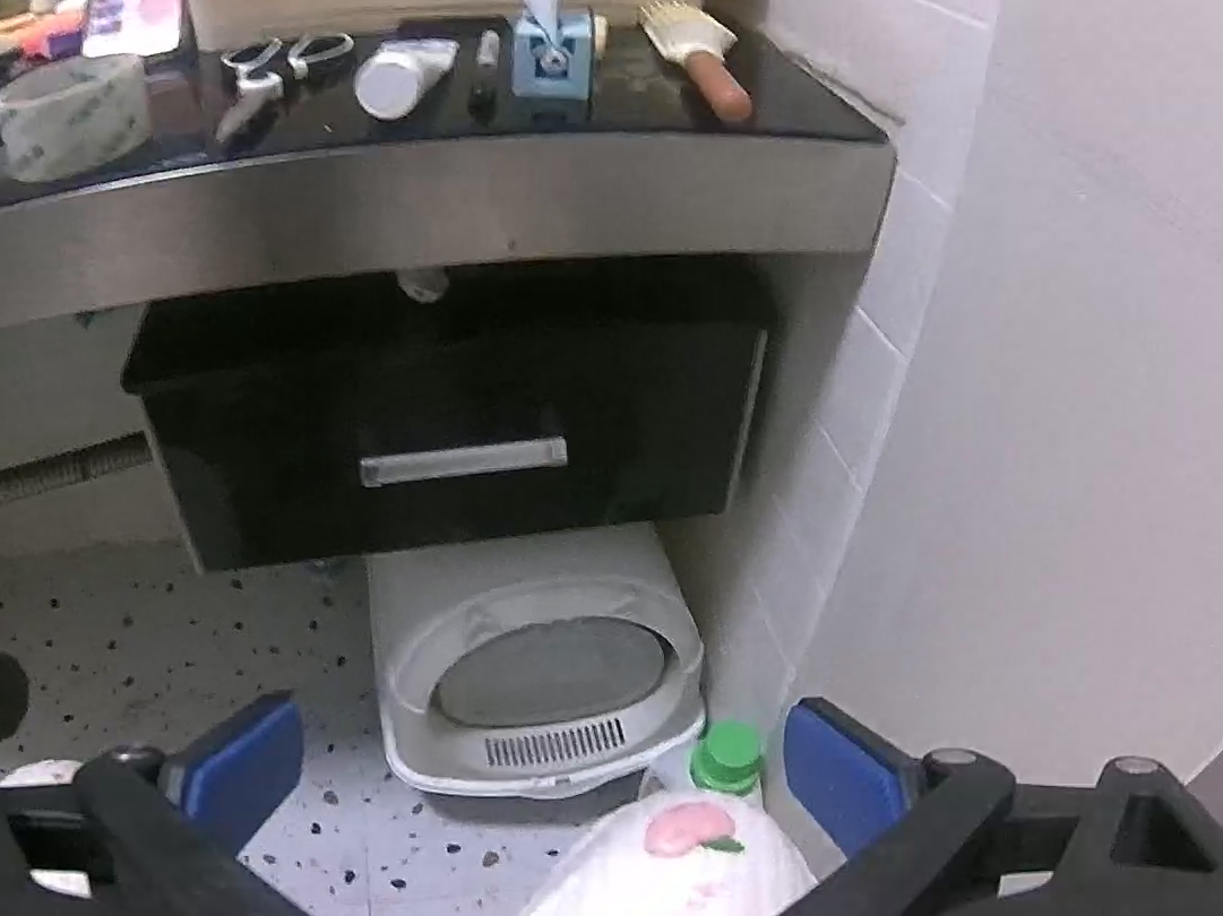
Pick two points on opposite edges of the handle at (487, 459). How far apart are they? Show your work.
Real size ≈ 15.4 cm
Opposite edges: (359, 473), (566, 451)
Size in pixels = √((566 − 359)² + (473 − 451)²) = 208 px
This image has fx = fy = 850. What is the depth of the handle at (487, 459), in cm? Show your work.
Depth = focal length × real size / size in pixels = 850 × 15.4 / 208 = 62.9 cm
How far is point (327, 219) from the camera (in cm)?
40.3
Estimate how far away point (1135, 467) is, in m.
0.287
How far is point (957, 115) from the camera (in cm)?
36.3
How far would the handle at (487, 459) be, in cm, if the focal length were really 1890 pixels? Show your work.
Depth = focal length × real size / size in pixels = 1890 × 15.4 / 208 = 139.9 cm
